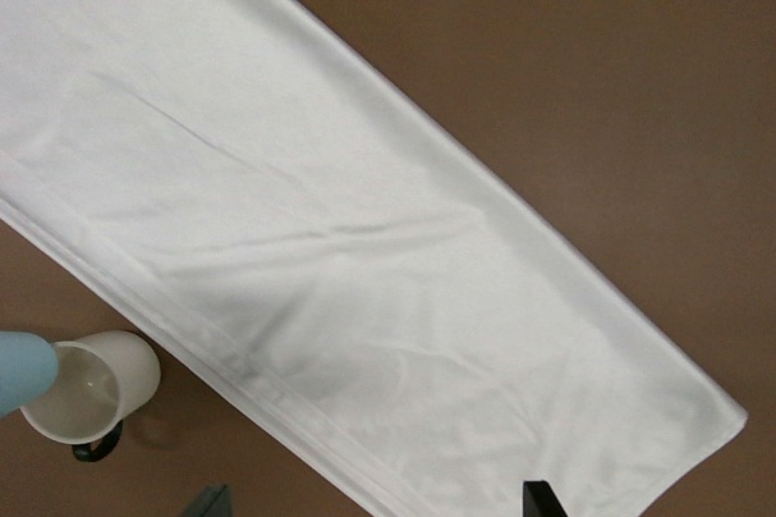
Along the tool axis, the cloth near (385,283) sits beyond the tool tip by 30.8 cm.
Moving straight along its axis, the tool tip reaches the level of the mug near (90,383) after 31.9 cm.
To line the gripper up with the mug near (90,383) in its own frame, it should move 30.4 cm left and 5.0 cm down.
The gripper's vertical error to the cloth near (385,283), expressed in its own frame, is 4.8 cm up.
